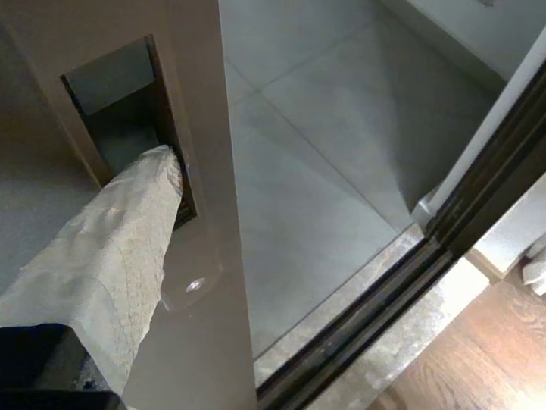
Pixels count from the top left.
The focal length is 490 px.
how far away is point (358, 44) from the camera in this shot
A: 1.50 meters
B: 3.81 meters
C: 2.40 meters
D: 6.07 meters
A
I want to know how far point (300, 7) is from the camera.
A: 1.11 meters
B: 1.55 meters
B
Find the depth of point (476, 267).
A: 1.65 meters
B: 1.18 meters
B
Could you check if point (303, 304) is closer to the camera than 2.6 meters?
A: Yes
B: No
A
